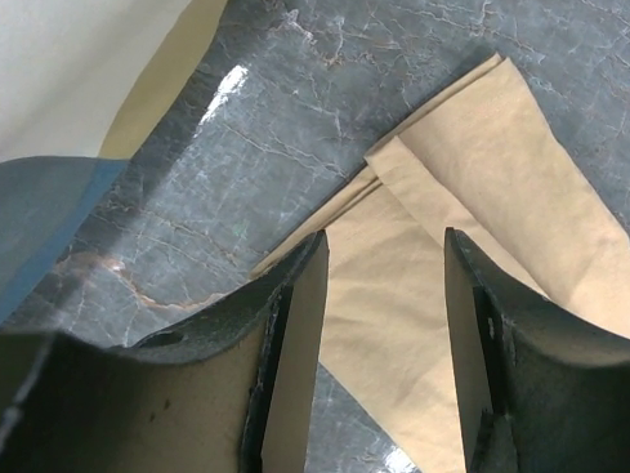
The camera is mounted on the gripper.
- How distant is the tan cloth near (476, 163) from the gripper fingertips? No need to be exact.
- About 17 centimetres.
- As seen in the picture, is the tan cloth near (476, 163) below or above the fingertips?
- Above.
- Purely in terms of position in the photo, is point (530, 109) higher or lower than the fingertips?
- Higher.
